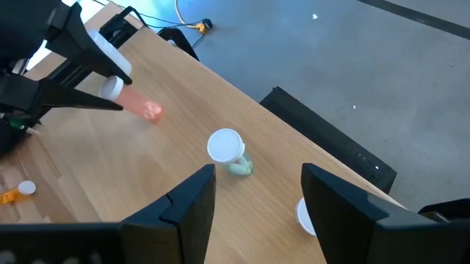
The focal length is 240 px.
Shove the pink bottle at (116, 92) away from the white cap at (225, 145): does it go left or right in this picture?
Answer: left
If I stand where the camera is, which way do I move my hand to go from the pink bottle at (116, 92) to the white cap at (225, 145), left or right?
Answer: right
